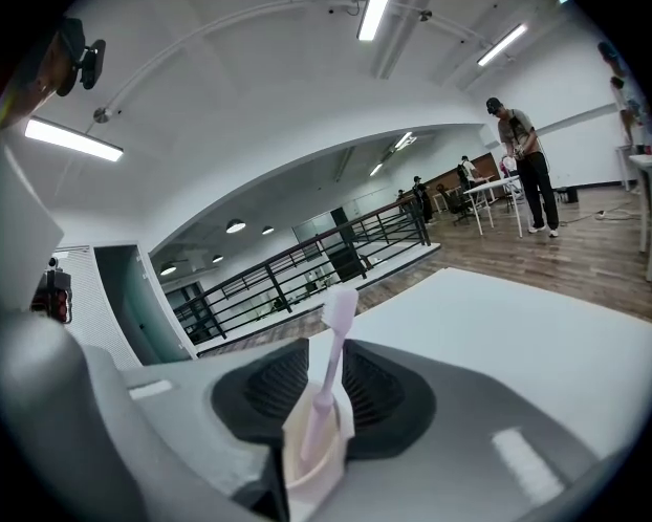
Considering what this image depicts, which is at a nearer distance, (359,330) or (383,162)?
(359,330)

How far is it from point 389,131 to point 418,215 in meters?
1.484

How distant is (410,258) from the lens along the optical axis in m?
2.416

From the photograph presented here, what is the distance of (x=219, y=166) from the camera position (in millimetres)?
1902

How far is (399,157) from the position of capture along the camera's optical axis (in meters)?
5.779

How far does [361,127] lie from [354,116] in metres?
0.219

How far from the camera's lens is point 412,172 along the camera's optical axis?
576.7 centimetres

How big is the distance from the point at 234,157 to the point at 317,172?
4173 mm

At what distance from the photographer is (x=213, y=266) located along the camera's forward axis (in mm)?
6357

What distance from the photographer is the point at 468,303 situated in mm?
216

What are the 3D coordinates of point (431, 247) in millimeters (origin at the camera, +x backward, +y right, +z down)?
(-2409, 1798, -221)

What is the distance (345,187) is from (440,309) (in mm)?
7545

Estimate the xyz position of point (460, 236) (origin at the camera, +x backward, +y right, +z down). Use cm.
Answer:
(-237.2, 247.0, -44.6)

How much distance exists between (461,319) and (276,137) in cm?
274.7

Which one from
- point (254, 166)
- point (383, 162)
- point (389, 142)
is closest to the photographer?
point (254, 166)

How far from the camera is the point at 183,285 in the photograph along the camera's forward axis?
5215 mm

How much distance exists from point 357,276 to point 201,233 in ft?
19.916

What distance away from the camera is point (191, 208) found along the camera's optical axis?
1953 mm

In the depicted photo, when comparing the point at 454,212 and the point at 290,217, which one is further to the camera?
the point at 290,217

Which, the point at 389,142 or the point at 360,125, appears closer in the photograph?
the point at 360,125

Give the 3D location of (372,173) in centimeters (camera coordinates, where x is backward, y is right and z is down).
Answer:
(-662.8, 217.2, -406.2)

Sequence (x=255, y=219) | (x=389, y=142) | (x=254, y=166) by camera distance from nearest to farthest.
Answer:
(x=254, y=166) → (x=389, y=142) → (x=255, y=219)

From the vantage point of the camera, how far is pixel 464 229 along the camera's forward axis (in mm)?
2562
